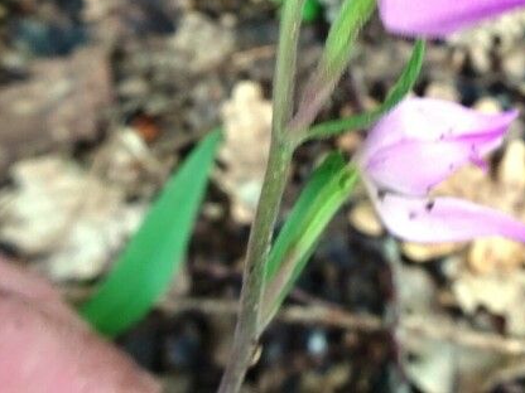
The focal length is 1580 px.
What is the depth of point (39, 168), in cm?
21.1
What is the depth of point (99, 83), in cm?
22.1
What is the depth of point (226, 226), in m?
0.213
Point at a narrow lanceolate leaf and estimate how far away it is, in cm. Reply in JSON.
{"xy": [153, 246], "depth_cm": 18.0}
